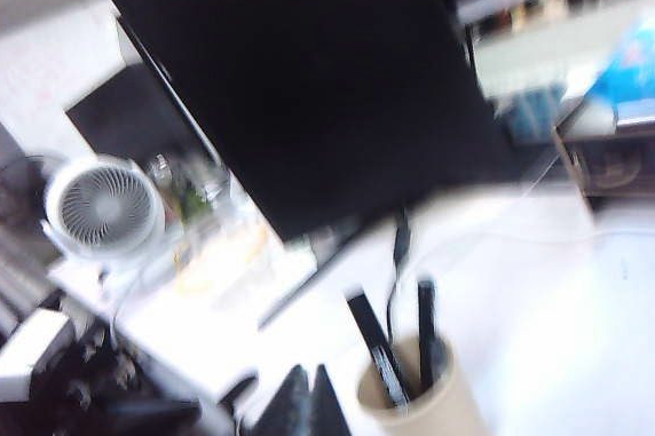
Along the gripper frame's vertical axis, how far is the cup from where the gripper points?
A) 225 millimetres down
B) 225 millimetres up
A
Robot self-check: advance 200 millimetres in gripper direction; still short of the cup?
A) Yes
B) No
B
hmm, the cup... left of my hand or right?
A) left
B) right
B
